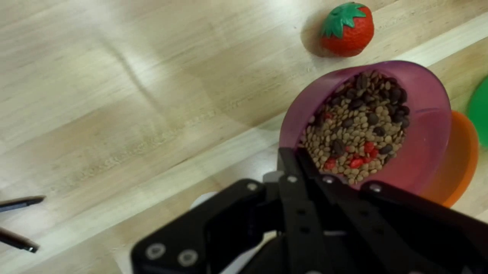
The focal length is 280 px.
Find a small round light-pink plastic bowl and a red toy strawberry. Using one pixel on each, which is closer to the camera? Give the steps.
Small round light-pink plastic bowl: at (425, 133), depth ≈ 20.9 cm
Red toy strawberry: at (358, 36), depth ≈ 23.3 cm
Compare the depths: 20.9 < 23.3
Closer: small round light-pink plastic bowl
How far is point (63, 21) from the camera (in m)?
0.221
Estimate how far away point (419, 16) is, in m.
0.290
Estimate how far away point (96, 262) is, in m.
0.281
